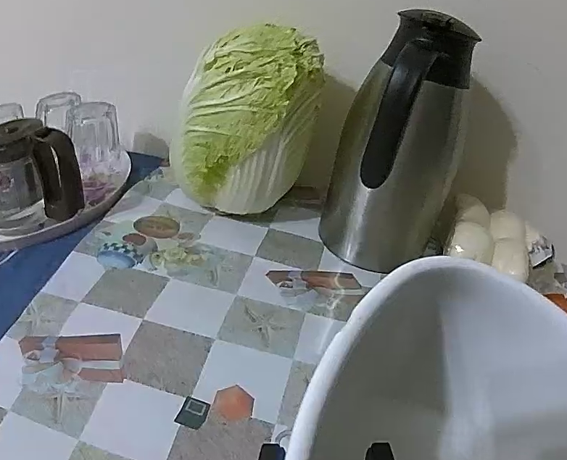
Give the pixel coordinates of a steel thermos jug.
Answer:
(403, 150)

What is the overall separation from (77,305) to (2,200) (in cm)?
17.5

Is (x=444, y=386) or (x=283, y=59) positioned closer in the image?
(x=444, y=386)

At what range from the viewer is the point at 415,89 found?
0.337 metres

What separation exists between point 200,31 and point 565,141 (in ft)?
1.580

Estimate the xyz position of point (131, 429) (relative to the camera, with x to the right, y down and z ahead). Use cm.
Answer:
(-11.2, 13.7, 28.2)

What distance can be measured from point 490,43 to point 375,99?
19.5cm

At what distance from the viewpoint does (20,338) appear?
33.2cm

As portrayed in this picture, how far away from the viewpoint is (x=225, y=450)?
0.280m

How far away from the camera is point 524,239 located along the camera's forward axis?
0.469 m

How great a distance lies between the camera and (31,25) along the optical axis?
1.815 ft

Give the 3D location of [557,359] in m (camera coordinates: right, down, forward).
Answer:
(0.089, 0.038, 0.120)

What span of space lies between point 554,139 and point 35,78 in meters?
0.743

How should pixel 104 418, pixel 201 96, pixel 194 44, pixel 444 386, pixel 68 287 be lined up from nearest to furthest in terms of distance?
pixel 444 386, pixel 104 418, pixel 68 287, pixel 201 96, pixel 194 44

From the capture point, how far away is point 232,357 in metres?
0.349

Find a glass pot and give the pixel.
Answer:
[26,186]

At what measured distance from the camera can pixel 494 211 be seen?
0.565 metres

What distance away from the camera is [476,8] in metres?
0.447

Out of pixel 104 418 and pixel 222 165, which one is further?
pixel 222 165

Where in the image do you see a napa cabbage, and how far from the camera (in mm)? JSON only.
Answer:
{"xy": [251, 121], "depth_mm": 431}

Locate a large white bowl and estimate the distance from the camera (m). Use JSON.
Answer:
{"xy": [476, 418], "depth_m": 0.140}
